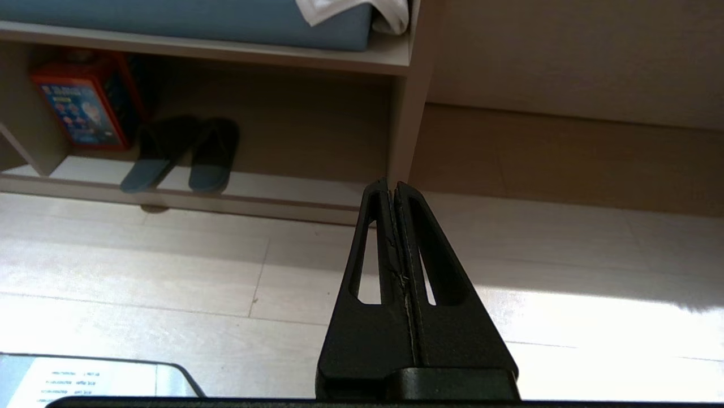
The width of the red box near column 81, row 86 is 16.7cm.
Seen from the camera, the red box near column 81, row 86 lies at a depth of 77.9cm.
